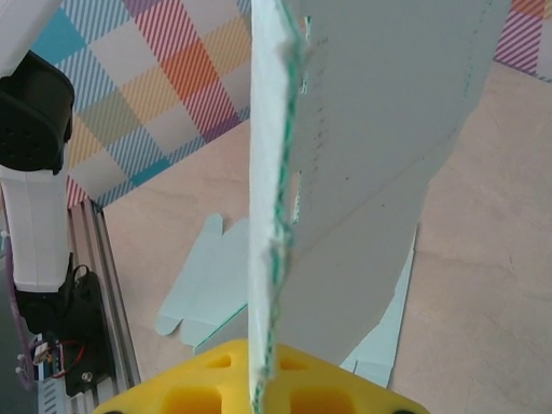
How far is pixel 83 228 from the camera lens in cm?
77.8

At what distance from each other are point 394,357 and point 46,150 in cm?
39.8

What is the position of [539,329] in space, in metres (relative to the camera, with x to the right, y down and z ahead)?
(0.257, 0.120, 0.427)

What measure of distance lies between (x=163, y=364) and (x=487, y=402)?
0.37 m

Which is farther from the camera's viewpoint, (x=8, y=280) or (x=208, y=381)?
(x=8, y=280)

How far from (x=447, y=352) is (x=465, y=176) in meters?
0.24

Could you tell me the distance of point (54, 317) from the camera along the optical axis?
52.7 centimetres

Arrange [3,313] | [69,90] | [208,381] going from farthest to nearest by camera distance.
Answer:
[3,313]
[69,90]
[208,381]

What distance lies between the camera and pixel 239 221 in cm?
65.6

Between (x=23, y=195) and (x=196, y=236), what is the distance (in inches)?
11.61

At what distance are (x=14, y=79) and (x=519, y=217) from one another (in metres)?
0.55

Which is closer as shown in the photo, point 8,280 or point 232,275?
point 8,280

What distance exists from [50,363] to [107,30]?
0.53 metres

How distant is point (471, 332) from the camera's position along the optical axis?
44.5 centimetres

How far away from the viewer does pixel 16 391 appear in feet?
1.90

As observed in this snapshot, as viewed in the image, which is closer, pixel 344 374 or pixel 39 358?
pixel 344 374

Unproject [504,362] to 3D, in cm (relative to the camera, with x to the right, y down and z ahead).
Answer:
(21.9, 15.0, 41.8)

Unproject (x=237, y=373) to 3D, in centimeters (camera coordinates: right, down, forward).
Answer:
(-0.7, 3.0, 7.6)

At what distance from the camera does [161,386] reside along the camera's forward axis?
70 mm

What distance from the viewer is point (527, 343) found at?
0.42 metres

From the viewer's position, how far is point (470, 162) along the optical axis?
587mm

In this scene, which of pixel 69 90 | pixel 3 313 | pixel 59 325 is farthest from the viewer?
pixel 3 313

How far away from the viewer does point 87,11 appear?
0.65m
